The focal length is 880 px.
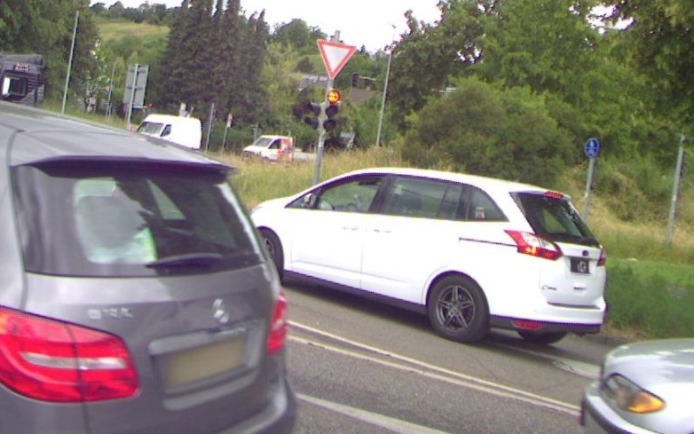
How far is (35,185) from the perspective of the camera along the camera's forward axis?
7.99ft

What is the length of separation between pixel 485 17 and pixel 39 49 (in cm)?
3281

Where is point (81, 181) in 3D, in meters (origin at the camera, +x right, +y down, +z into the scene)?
(-0.76, -0.09, 2.42)

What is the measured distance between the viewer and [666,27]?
12.6 meters

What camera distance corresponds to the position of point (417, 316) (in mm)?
10486

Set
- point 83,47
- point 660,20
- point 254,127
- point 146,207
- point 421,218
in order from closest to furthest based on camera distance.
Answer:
point 146,207 < point 421,218 < point 660,20 < point 83,47 < point 254,127

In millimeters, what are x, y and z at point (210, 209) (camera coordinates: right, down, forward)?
(-459, -24, 2910)

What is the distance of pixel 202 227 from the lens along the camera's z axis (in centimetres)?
275

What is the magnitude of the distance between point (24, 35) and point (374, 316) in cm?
5563

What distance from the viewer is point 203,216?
263 cm

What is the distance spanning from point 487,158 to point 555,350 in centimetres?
1717

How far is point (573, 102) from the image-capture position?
35.5 m

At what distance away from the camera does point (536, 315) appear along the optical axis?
881 centimetres

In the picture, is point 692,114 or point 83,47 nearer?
point 692,114

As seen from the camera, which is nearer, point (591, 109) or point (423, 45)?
point (591, 109)

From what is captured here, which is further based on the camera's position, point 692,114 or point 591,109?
point 591,109

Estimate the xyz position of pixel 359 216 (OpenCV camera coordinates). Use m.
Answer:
(0.10, -0.02, 10.04)

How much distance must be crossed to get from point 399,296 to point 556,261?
162 centimetres

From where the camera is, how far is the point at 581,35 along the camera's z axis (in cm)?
3537

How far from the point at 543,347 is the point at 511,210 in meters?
1.65

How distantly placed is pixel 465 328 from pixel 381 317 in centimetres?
117

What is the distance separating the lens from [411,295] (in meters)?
9.52

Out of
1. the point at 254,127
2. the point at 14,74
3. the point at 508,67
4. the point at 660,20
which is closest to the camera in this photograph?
the point at 660,20
